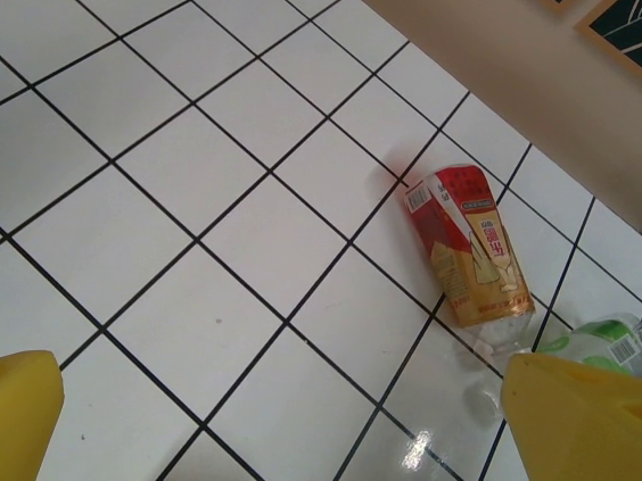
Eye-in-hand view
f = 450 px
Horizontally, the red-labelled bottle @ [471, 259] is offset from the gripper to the right.
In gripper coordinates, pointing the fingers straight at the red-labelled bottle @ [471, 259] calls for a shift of 0.162 m right and 0.133 m down.
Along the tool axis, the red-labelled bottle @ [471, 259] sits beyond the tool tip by 0.252 m.
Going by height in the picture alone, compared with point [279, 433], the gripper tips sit higher.
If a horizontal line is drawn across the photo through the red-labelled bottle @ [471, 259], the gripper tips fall below it.
